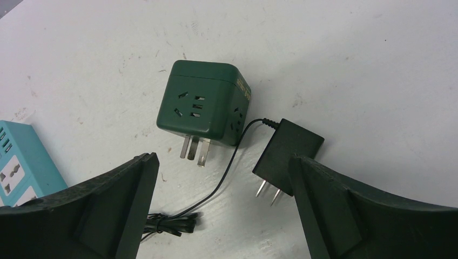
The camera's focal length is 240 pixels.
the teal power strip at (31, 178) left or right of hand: left
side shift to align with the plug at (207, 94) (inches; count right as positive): -0.4
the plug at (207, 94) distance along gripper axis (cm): 4.6
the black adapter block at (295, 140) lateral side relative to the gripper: right
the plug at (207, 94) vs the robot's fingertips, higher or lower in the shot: higher
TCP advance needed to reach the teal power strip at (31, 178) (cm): 3.7
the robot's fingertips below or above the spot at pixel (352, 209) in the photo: above
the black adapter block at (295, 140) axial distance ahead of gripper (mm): 22
